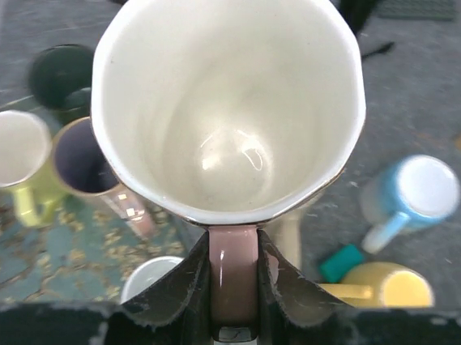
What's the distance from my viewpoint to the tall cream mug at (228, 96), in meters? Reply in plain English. The tall cream mug at (228, 96) has a depth from the camera of 0.151 m.
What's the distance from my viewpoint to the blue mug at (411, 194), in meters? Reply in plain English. The blue mug at (411, 194) has a depth from the camera of 0.385 m.
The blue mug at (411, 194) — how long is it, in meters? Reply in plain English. The longest visible dimension of the blue mug at (411, 194) is 0.114 m.
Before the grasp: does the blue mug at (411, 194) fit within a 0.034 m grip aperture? no
